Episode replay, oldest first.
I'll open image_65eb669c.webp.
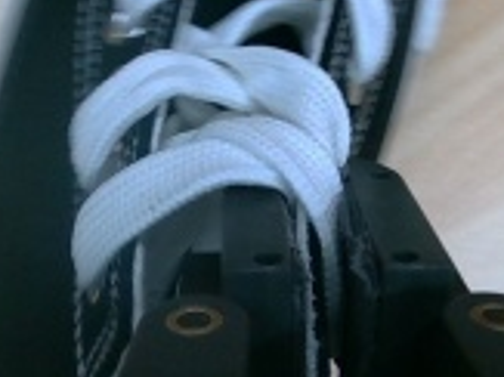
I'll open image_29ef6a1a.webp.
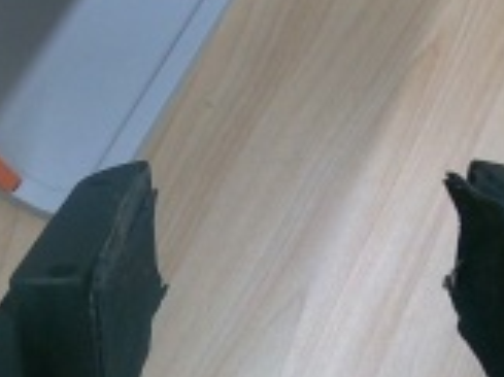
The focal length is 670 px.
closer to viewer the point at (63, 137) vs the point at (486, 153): point at (63, 137)
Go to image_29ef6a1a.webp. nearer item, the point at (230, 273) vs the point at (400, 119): point at (230, 273)
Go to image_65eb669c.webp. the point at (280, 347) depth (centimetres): 8.3
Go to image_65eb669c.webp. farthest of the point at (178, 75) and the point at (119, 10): point at (119, 10)
